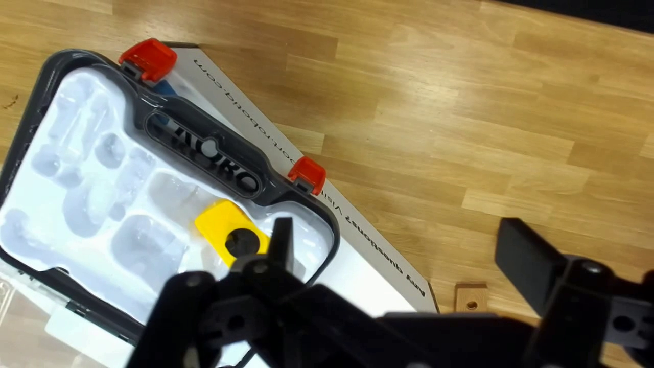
- Could you estimate how far the box seen at (368, 286) is from the camera?
- 0.391 m
- Could you estimate how far the case seen at (219, 134) is from the camera?
- 0.309 m
- Could you estimate how far the toy seen at (219, 226) is from the camera?
- 0.330 m
